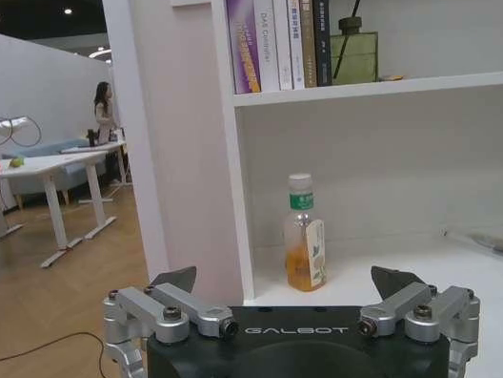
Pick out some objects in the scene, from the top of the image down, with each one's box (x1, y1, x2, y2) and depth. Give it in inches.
1. green glass diffuser bottle: [331, 16, 378, 85], 26.3 in
2. blue sofa: [2, 139, 105, 205], 182.4 in
3. white table: [61, 139, 131, 202], 172.5 in

